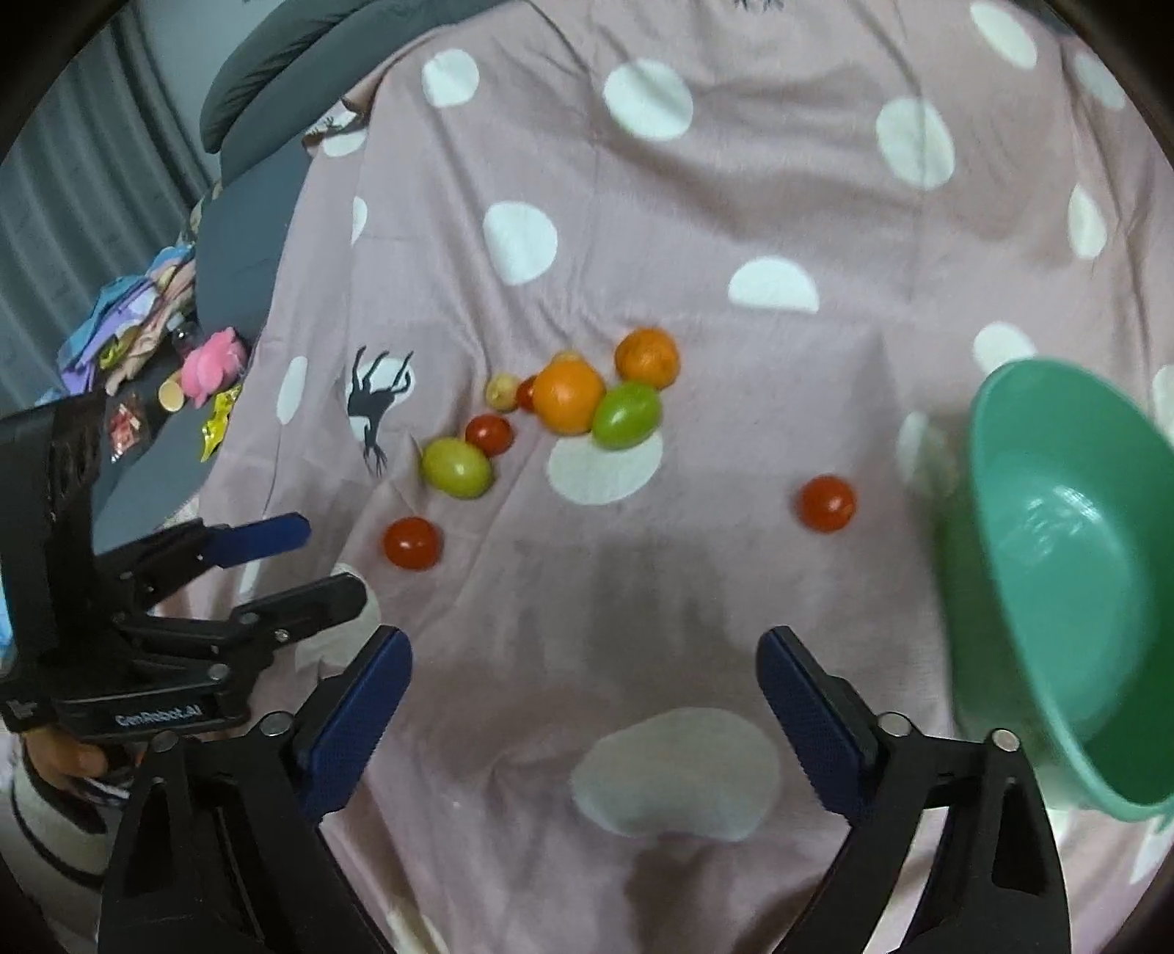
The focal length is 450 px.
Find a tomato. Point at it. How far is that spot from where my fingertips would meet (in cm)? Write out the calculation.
Where the fingertips would meet: at (588, 626), depth ≈ 12.9 cm
Tomato: at (409, 541), depth ≈ 23.2 cm
Forward = object depth − fingertip depth = 23.2 − 12.9 = 10.3 cm
Right of the fingertips ≈ -9.6 cm
Down from the fingertips ≈ -1.5 cm
Distance = √(forward² + right² + down²) = √(10.3² + (-9.6)² + (-1.5)²) = 14.2 cm
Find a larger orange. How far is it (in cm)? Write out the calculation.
Position in the image: (569, 389)
Edge pixels: (552, 430), (580, 359)
Apparent span = √((580 − 552)² + (430 − 359)²) = 76 px
True span ≈ 4.7 cm
Distance = focal length × true span / apparent span = 450 × 4.7 / 76 = 27.8 cm
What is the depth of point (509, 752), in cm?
14.1
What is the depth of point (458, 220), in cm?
30.7
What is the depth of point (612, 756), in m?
0.140
